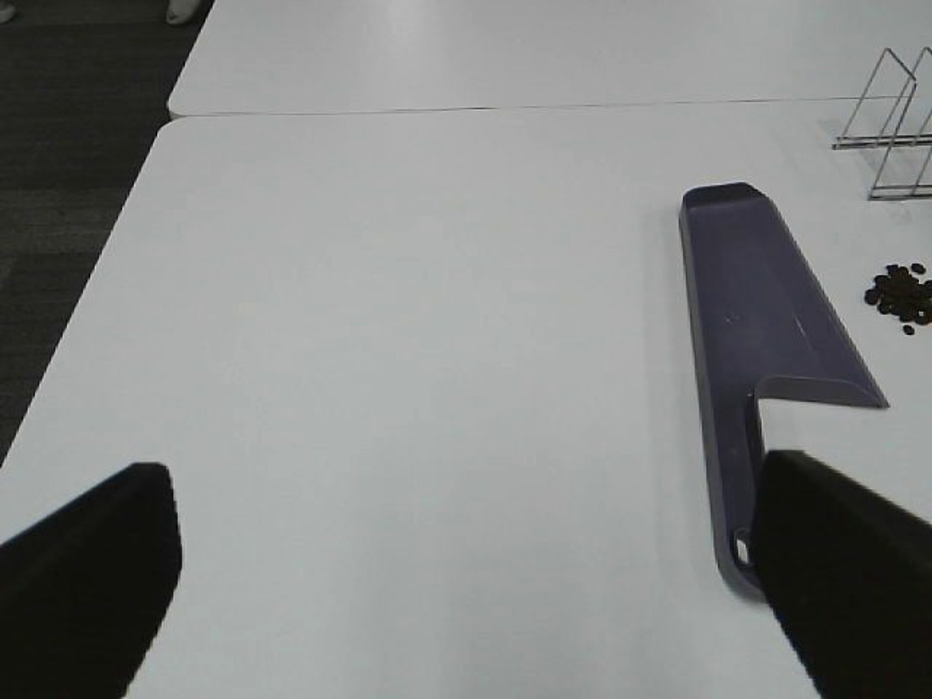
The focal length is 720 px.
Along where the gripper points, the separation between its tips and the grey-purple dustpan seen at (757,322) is 35.9 centimetres.
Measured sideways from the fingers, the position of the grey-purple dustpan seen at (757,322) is 20.8 centimetres right.
